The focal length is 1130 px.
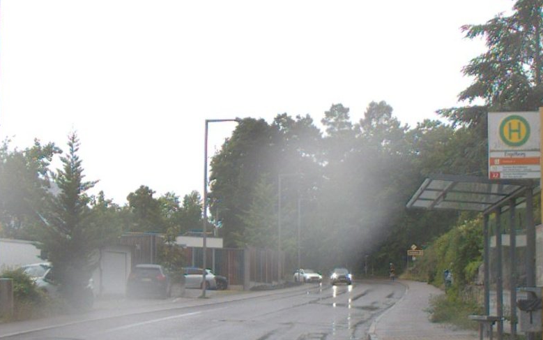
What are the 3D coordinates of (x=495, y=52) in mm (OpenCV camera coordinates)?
(11138, -5549, 57224)

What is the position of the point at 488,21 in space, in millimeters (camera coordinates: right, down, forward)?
(10776, -7024, 57453)

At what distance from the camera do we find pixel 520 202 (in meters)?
19.6

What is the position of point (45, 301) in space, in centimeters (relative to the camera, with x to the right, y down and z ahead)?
(-648, 359, 3188)

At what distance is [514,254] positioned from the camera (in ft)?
59.8

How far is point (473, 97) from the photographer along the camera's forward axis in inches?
2237

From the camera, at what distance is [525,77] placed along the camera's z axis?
5817 centimetres

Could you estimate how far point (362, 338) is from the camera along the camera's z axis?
24.6 metres

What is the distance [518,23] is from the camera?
2265 inches

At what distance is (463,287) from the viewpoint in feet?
112

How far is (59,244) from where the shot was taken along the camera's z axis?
3371cm

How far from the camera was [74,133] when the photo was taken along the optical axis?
3489cm
